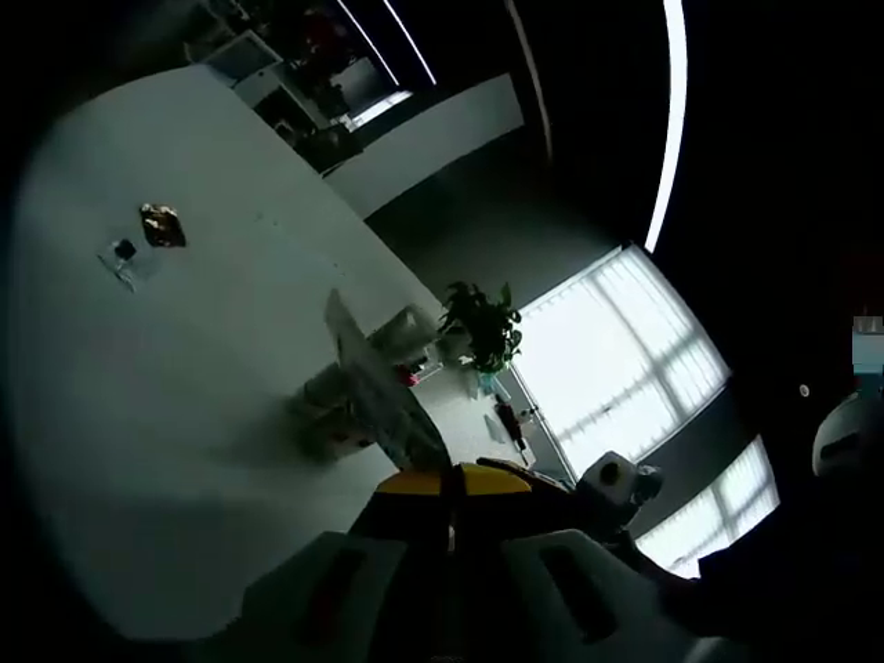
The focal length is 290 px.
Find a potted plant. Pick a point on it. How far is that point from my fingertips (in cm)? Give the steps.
Where the fingertips would meet: at (441, 443), depth ≈ 12.4 cm
Potted plant: at (477, 323), depth ≈ 111.3 cm
Forward = object depth − fingertip depth = 111.3 − 12.4 = 98.9 cm
Right of the fingertips ≈ 11.7 cm
Down from the fingertips ≈ -8.0 cm
Distance = √(forward² + right² + down²) = √(98.9² + 11.7² + (-8.0)²) = 99.9 cm
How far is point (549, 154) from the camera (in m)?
2.839
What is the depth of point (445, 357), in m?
1.138
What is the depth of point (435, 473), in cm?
10.2
